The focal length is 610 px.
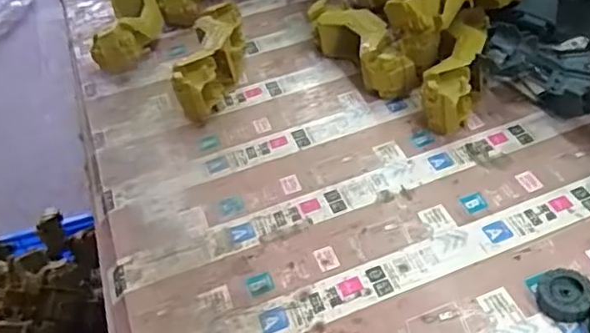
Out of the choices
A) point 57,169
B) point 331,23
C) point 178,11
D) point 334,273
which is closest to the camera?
point 334,273

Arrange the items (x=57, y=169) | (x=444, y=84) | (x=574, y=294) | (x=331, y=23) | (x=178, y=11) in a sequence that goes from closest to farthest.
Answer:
(x=574, y=294) < (x=444, y=84) < (x=331, y=23) < (x=178, y=11) < (x=57, y=169)

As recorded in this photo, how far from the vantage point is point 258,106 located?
67.0 cm

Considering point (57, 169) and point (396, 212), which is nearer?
point (396, 212)

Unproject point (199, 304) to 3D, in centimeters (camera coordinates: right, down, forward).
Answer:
(-7.3, 10.6, 48.4)

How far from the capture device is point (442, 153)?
0.564 metres

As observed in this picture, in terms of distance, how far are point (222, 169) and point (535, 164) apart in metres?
0.293

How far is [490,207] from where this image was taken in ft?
1.664

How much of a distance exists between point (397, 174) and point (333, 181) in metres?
0.059

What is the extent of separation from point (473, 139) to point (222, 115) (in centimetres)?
26.5

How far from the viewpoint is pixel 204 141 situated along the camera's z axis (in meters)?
0.634

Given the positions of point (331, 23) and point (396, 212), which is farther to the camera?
point (331, 23)

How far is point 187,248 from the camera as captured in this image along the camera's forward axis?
53.1 cm

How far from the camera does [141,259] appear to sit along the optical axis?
0.528m

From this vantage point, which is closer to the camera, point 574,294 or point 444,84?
point 574,294

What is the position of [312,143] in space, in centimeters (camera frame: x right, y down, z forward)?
(1.7, -2.2, 60.8)

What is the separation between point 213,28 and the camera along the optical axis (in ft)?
2.305

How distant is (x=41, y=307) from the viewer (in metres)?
1.034

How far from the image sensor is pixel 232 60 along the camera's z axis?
694mm

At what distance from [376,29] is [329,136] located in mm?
124

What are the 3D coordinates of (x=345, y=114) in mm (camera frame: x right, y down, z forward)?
(53, -54, 634)

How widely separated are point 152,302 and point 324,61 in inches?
13.70

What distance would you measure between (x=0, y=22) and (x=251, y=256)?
8.022 ft
